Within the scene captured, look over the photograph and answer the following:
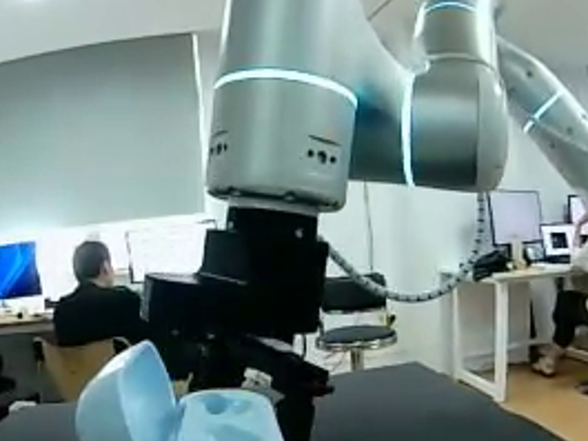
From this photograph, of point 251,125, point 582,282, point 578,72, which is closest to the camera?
point 251,125

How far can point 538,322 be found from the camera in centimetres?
287.7

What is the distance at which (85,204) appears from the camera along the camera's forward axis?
2.789 metres

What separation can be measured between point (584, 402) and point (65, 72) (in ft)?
12.314

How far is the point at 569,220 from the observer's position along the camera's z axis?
296.9 cm

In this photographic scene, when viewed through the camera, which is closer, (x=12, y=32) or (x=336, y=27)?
(x=336, y=27)

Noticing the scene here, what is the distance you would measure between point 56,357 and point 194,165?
1.650 m

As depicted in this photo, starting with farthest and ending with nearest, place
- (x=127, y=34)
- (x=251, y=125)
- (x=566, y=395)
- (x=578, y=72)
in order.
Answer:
1. (x=578, y=72)
2. (x=127, y=34)
3. (x=566, y=395)
4. (x=251, y=125)

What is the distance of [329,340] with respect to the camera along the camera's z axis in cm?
193.0

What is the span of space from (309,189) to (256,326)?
8.8 centimetres

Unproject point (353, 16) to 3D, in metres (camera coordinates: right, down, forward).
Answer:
(0.043, -0.137, 0.291)

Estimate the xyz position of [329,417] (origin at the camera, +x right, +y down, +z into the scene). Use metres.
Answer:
(0.049, 0.240, 0.538)

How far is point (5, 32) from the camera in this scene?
236.0 centimetres

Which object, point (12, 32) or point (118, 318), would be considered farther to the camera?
point (12, 32)

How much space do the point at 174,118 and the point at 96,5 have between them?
908mm

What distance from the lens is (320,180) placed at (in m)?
0.281

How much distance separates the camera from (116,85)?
2.898 metres

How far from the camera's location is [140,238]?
260.5cm

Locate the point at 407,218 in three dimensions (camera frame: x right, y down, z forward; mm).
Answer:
(745, -28, 3025)

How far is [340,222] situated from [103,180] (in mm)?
1556

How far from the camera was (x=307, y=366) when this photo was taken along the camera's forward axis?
10.36 inches

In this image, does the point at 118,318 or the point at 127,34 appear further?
the point at 127,34

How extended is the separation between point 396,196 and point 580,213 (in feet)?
4.471
